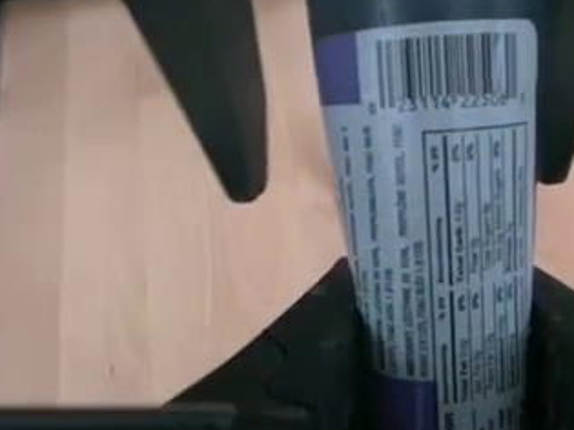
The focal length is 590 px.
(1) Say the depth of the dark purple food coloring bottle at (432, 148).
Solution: The camera is 7.2 cm from the dark purple food coloring bottle at (432, 148).
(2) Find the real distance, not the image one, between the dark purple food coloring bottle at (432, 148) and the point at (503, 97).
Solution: Around 1.1 cm, point to point.
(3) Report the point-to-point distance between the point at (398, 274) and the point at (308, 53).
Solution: About 36.1 cm apart.
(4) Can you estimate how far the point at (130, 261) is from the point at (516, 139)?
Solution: Approximately 31.2 cm.
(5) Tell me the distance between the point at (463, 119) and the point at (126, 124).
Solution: About 35.9 cm, straight-line.
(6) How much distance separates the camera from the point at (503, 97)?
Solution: 7.1 cm from the camera.
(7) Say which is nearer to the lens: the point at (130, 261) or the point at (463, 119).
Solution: I'd say the point at (463, 119).
